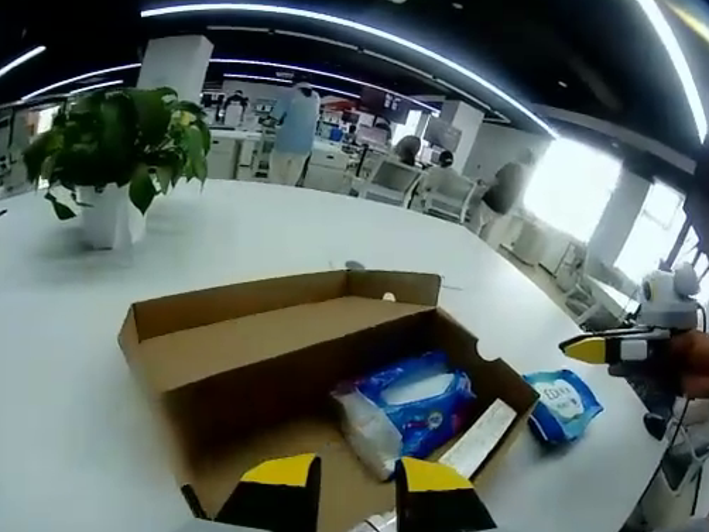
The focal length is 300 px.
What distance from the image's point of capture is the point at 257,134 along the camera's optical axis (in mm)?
2844

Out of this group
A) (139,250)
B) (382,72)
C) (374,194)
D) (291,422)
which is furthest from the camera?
(382,72)

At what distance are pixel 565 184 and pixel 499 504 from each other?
16.430ft

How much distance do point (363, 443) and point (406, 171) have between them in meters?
2.36

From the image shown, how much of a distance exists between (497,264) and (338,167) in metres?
2.32

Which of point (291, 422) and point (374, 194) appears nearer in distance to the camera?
point (291, 422)

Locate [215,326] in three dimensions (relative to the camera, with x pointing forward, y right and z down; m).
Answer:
(0.287, -0.148, 0.060)

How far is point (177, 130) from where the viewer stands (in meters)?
0.42

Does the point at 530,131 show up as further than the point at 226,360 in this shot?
Yes

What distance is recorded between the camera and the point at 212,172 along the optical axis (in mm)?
2671

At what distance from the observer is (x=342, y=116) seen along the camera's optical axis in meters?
5.56

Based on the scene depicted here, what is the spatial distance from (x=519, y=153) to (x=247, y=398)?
567.9 centimetres

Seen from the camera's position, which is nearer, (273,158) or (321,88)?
(273,158)

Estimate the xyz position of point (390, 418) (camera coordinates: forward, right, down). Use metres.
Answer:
(0.218, 0.030, 0.123)

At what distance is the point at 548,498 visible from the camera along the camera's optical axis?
20.1 centimetres

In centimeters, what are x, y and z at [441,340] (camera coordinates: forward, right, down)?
(31.2, 9.7, 8.1)

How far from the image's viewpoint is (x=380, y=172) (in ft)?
7.80

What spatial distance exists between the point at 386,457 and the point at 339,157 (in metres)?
2.96

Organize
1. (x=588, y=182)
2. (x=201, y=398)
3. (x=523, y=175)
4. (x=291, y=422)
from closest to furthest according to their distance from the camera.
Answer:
(x=201, y=398)
(x=291, y=422)
(x=523, y=175)
(x=588, y=182)

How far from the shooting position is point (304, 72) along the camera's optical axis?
5.04m

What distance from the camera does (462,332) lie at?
0.971 feet

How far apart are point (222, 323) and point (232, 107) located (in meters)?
5.17

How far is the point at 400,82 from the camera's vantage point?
5235 millimetres
